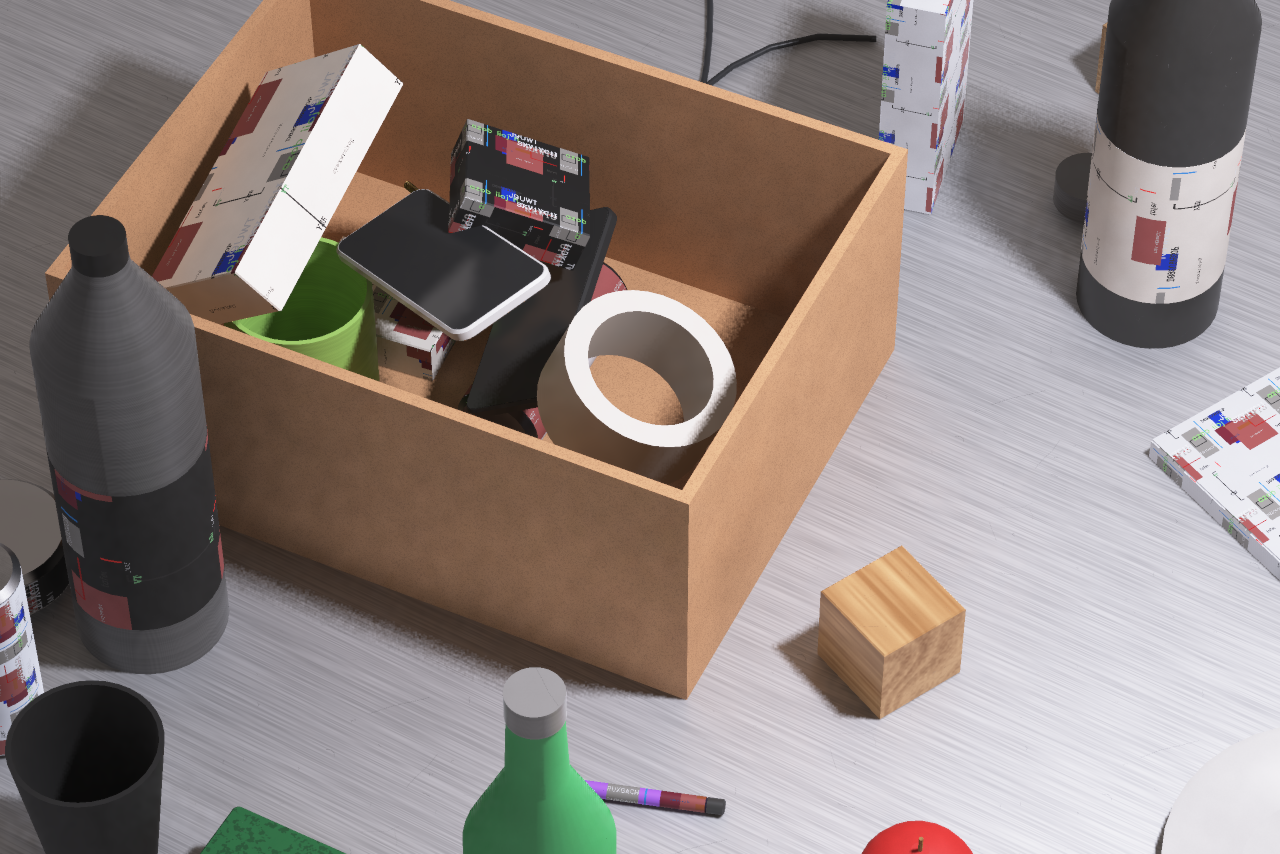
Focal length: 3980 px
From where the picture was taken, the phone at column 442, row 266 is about 2.28 meters away.
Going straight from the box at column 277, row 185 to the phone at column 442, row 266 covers 0.11 meters.
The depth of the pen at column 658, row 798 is 2.19 meters.
